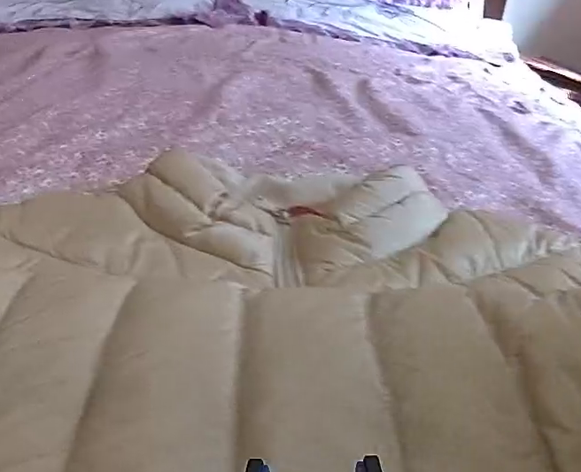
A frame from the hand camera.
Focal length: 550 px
farther target (the spot at pixel column 206, row 141, the spot at pixel column 577, row 7): the spot at pixel column 577, row 7
bed position in the image: column 144, row 106
